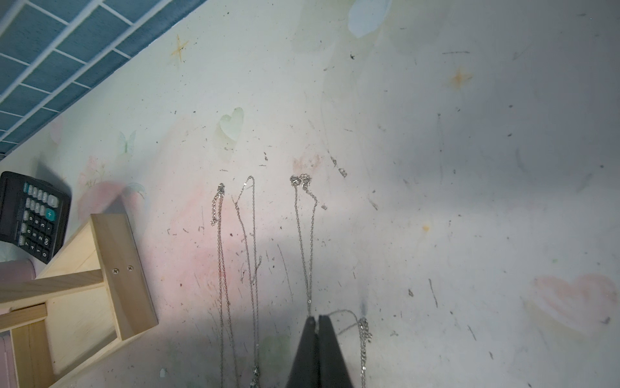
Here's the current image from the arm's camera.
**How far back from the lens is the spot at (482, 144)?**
151 millimeters

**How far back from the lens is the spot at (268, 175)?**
219 millimeters

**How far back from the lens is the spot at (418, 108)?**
168 millimeters

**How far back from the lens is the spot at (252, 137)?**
229 millimeters

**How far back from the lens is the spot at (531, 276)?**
138 millimeters

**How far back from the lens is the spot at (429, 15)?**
168 millimeters

